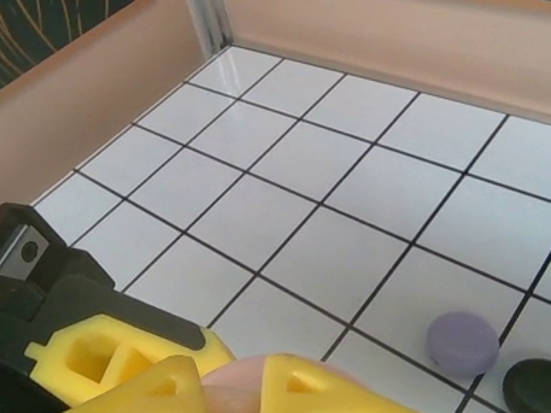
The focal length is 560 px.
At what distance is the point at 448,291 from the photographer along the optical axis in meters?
0.474

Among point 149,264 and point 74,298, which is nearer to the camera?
point 74,298

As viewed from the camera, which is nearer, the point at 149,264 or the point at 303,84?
the point at 149,264

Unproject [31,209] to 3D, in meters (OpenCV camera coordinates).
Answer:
(-0.071, 0.001, 0.157)

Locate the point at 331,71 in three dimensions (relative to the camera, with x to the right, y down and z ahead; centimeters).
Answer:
(7.1, -17.3, 72.0)

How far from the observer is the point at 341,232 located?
53.8 cm

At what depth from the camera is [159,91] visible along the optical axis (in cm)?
77.5

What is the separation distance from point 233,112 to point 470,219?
31.8 cm

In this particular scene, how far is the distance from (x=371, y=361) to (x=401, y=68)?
39.5cm

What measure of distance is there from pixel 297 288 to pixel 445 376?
5.47 inches

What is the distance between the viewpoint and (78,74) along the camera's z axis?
713mm

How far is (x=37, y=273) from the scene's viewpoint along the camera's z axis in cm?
15.8

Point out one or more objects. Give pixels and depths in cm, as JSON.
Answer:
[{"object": "dark round case", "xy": [543, 395], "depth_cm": 38.7}, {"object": "white tiled floor", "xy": [335, 249], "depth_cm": 52.4}, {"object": "lilac round case", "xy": [463, 341], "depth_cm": 42.1}]

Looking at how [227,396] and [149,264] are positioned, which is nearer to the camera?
[227,396]

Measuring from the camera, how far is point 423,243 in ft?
1.678

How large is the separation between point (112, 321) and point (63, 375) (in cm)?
1.6

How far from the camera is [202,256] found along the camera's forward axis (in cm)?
54.8

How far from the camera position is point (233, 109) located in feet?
2.316
